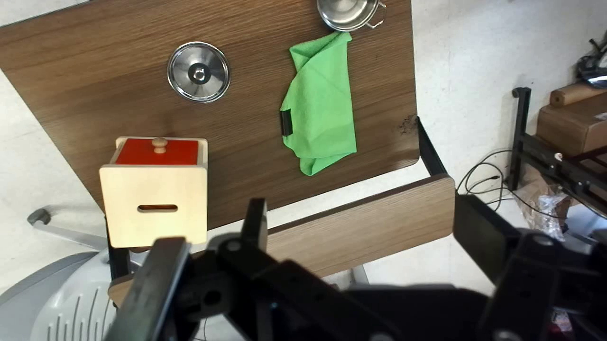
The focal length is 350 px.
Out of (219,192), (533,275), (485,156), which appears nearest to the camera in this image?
(533,275)

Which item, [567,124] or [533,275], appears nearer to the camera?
[533,275]

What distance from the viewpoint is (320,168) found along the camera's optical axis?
0.662 meters

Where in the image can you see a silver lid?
[199, 73]

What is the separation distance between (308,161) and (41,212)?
117.5cm

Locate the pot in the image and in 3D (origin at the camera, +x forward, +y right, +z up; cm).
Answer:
(348, 21), at (55.9, 7.2, 24.2)

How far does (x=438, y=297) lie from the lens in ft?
0.318

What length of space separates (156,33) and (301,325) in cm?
55.1

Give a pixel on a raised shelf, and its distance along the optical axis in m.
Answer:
(360, 227), 0.611 m

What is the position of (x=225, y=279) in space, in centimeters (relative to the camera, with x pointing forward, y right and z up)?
(10.9, -2.4, -3.4)

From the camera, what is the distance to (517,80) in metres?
1.451

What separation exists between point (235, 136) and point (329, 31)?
0.242 metres

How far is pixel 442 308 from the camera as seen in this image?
0.303ft

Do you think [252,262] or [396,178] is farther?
[396,178]

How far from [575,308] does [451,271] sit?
212.3 cm

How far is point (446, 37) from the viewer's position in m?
1.308

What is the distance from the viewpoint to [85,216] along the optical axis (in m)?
1.348

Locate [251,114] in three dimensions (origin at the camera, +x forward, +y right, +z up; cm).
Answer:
(61.5, -9.3, 10.1)

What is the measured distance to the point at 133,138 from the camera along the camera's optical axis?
0.597 m

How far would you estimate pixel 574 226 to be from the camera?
173.7 cm

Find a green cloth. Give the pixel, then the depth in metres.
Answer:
(324, 104), 0.610 metres

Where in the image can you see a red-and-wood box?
(154,199)
